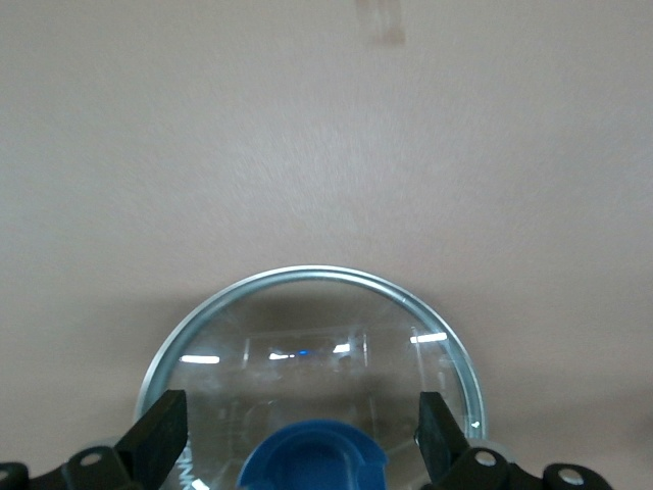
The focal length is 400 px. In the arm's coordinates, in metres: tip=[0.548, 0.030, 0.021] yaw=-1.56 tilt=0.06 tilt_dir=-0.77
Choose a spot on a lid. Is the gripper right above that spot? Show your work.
Lid: pixel (309, 342)
Spot straight below the gripper: (304, 399)
Gap right in the picture ≈ 0.002 m
Gap up in the picture ≈ 0.015 m
Picture right, in the arm's axes = (cos(yaw), sin(yaw)) = (cos(-1.56), sin(-1.56)) = (0.011, -1.000)
Picture up, in the arm's axes = (-sin(yaw), cos(yaw)) = (1.000, 0.011)
Move = gap right × picture right + gap up × picture up = 0.002 × (0.011, -1.000) + 0.015 × (1.000, 0.011) = (0.015, -0.002) m
Target = tip + move = (0.548, 0.030) + (0.015, -0.002) = (0.563, 0.028) m
Distance to move = √(0.015² + (-0.002)²) = 0.015 m
Lined up (within 0.02 m)? 0.015 < 0.02, so yes
